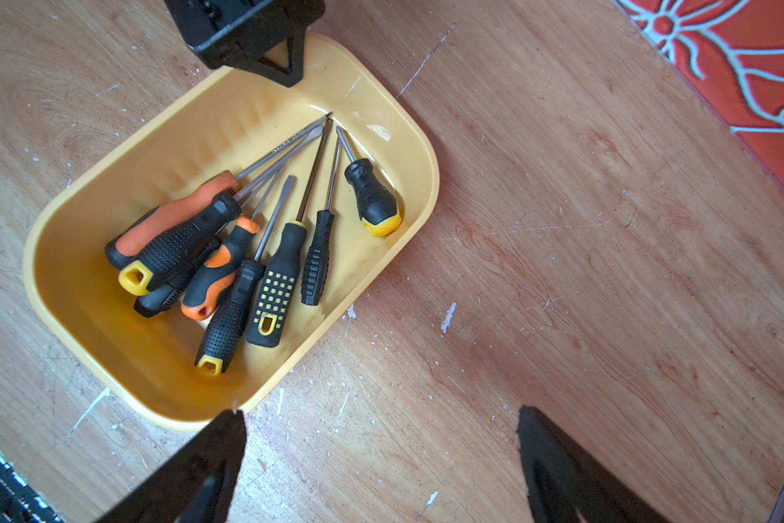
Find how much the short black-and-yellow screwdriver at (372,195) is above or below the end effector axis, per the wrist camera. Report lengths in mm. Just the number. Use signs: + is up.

20

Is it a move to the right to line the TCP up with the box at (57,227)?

Nope.

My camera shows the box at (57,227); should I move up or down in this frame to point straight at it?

up

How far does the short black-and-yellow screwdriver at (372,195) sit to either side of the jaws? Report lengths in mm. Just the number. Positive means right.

-9

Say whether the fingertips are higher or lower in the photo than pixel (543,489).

Higher.

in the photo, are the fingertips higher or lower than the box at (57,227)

Lower.

